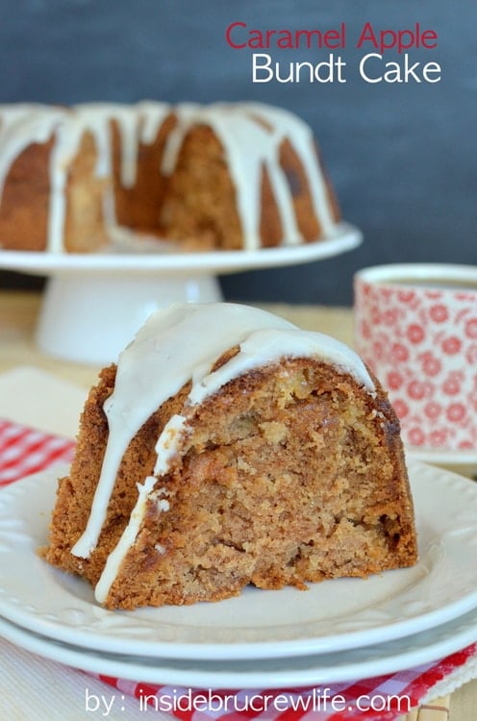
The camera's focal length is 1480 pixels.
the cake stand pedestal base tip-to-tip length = 12.0 cm.
